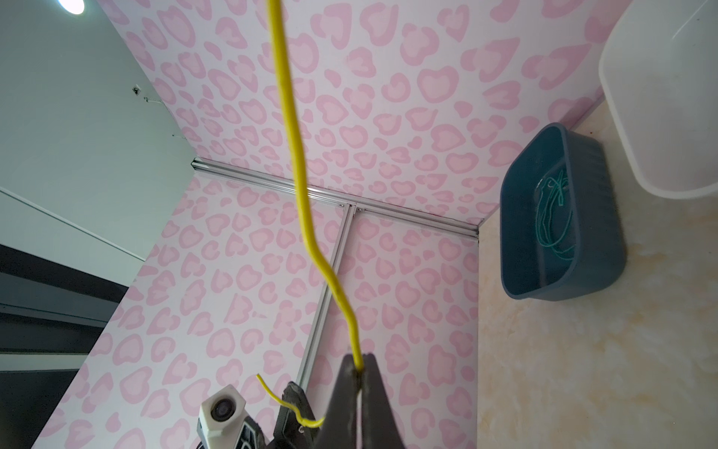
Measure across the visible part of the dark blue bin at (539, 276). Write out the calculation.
True size ≈ 17.3 cm
Opposite edges: (500, 213), (616, 210)
Size in pixels = √((616 − 500)² + (213 − 210)²) = 116 px
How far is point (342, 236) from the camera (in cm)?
76.7
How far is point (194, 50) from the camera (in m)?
0.545
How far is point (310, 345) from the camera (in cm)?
63.0
